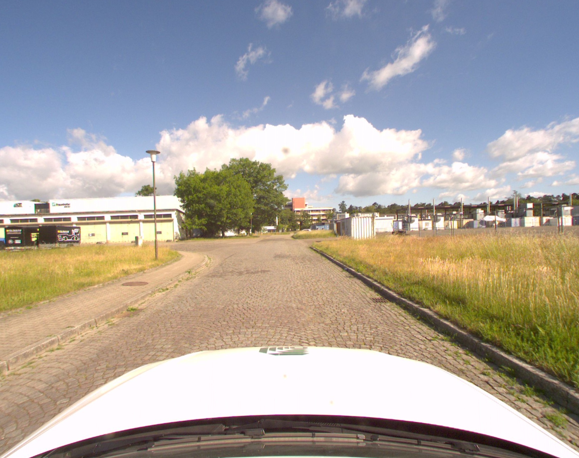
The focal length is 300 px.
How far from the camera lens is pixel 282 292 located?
24.0 ft

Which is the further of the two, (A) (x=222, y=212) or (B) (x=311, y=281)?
(A) (x=222, y=212)

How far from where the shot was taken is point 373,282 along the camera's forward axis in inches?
326

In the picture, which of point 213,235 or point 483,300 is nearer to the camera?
point 483,300

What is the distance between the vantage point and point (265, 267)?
39.0 feet

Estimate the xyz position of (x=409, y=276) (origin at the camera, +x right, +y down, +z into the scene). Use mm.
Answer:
(2992, 1178, 7576)

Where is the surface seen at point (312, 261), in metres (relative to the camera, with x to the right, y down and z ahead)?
(1.08, 1.56, 14.38)

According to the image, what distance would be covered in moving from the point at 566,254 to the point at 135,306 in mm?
10656

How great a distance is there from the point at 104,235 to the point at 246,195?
85.3ft

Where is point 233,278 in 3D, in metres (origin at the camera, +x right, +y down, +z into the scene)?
(-1.82, 1.57, 9.41)

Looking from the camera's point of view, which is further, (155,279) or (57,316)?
(155,279)

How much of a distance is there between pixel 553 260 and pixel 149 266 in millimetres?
13110

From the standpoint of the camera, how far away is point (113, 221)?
51.1 m

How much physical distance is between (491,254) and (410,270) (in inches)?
130

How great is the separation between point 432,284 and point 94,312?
7014mm

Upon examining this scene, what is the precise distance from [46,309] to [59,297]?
34.5 inches

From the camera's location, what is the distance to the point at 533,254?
825cm

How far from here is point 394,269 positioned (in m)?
8.53

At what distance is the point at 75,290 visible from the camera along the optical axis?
739 centimetres

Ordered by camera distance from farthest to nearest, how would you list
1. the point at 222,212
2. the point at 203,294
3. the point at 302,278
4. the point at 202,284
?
the point at 222,212 > the point at 302,278 > the point at 202,284 > the point at 203,294

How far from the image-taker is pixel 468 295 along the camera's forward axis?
17.0 ft

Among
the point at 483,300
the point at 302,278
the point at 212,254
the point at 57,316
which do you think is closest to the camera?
the point at 483,300

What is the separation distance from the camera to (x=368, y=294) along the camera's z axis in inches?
286
